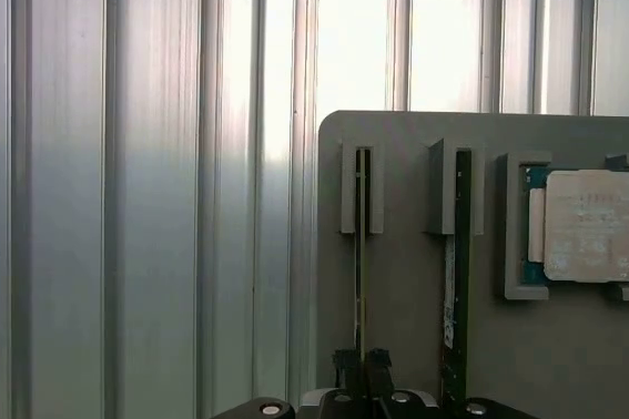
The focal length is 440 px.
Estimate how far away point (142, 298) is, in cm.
18.6
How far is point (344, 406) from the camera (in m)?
0.104
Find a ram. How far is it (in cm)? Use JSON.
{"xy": [361, 245], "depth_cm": 15.8}
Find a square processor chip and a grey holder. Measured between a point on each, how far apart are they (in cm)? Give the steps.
Square processor chip: at (590, 226), depth ≈ 16.6 cm
Grey holder: at (405, 290), depth ≈ 17.7 cm
Offset in the image plane ≈ 7.4 cm
Depth offset = 17.7 − 16.6 = 1.1 cm
Straight-line distance = √(offset in the image plane² + depth offset²) = √(7.4² + 1.1²) = 7.5 cm
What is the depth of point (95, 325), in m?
0.186
